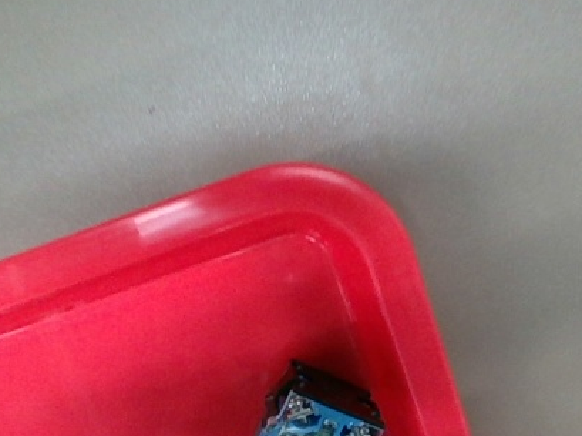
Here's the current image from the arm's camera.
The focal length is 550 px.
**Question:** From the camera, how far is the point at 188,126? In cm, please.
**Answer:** 18.6 centimeters, roughly.

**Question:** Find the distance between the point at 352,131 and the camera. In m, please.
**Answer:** Maybe 0.187 meters.

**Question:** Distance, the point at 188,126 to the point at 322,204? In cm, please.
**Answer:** Roughly 5.6 centimeters.

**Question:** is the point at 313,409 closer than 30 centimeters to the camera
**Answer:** Yes

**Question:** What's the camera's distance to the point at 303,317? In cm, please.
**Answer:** Looks like 19.3 centimeters.

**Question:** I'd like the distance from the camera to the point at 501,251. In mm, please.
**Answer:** Close to 192 millimeters.

